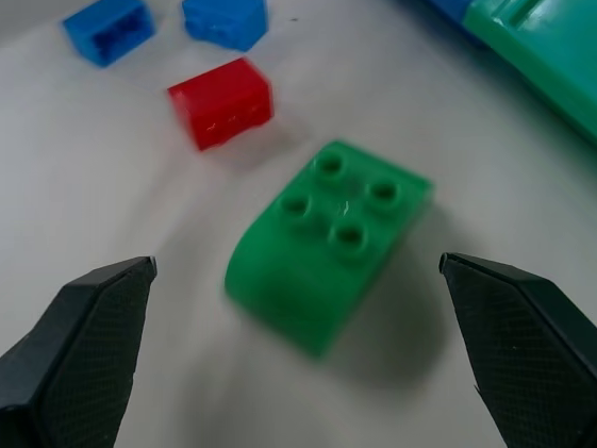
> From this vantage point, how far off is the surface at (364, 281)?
About 9.7 cm
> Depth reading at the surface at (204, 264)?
About 12.2 cm
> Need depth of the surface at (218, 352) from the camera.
About 10.7 cm
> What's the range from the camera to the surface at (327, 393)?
About 10.1 cm
